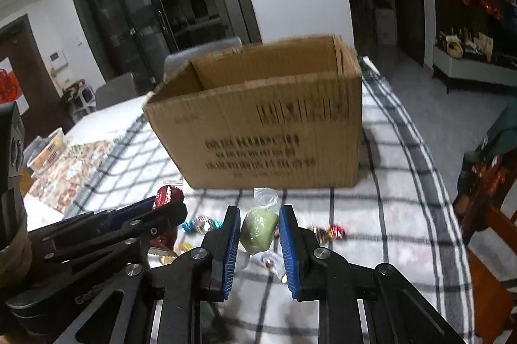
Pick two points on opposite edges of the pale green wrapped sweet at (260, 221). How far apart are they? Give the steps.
True span ≈ 4.1 cm
Edge pixels: (249, 255), (272, 188)
Span in the image = √((272 - 249)² + (255 - 188)²) = 71 px
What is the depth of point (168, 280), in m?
0.060
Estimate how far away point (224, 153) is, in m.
0.248
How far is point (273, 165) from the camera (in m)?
0.248
